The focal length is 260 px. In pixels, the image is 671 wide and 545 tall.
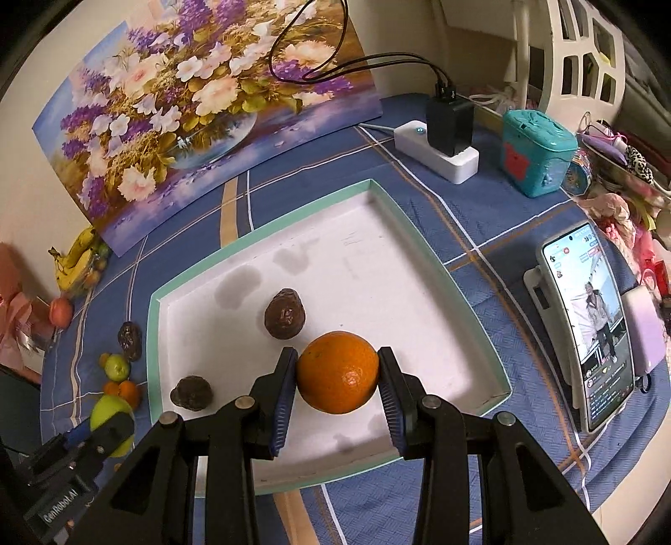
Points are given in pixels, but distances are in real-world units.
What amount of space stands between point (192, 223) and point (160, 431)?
0.365 metres

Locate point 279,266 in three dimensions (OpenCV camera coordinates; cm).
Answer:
(-5.6, -2.2, 25.7)

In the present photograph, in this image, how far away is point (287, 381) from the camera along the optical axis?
0.093 m

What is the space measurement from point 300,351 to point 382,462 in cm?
11.1

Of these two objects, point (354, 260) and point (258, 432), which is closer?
point (258, 432)

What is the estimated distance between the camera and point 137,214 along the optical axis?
1.174 ft

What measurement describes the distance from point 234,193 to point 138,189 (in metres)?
0.195

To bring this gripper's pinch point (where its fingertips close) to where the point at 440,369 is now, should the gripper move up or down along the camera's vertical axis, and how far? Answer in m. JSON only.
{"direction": "down", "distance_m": 0.024}

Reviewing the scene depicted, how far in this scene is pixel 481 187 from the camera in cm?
24.4

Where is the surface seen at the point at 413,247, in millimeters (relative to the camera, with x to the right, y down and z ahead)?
(69, -35, 216)

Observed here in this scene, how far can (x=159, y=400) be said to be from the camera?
0.652 feet

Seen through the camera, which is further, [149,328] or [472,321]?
[149,328]

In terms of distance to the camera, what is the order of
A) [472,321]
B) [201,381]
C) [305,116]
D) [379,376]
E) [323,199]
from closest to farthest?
[379,376]
[472,321]
[201,381]
[323,199]
[305,116]

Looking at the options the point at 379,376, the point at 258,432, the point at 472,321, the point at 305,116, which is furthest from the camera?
the point at 305,116

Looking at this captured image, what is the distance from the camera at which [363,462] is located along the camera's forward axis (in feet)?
0.496

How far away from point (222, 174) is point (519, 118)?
432mm

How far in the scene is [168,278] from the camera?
299mm

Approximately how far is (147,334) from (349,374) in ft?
0.829

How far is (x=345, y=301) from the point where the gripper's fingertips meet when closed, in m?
0.094

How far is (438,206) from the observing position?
0.237 metres

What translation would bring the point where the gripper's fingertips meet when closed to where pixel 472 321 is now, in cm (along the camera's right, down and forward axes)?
(9.5, -1.3, 3.1)

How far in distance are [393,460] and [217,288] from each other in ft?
0.786

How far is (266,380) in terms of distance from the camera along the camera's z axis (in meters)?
0.089

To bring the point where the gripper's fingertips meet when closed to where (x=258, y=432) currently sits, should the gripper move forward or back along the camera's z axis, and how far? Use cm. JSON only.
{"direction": "back", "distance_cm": 6.2}

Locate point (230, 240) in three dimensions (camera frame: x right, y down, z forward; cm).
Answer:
(-12.6, -5.8, 28.9)

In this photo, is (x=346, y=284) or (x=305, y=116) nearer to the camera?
(x=346, y=284)

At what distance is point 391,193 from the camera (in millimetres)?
269
